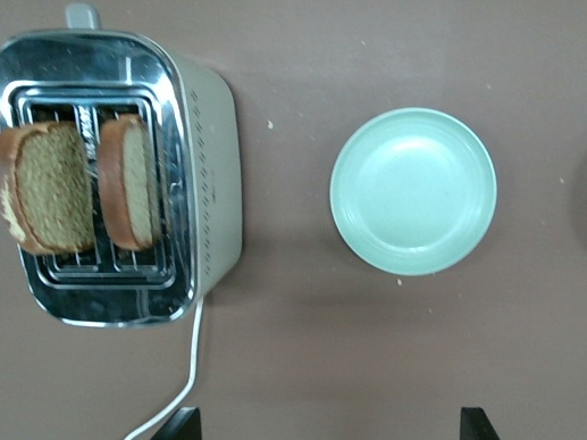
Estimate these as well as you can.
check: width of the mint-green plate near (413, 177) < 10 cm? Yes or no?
no
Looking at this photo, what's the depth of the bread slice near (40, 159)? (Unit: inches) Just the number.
13.4
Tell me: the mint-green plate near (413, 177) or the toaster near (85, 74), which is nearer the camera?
toaster
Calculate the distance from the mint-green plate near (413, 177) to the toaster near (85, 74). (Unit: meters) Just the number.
0.347
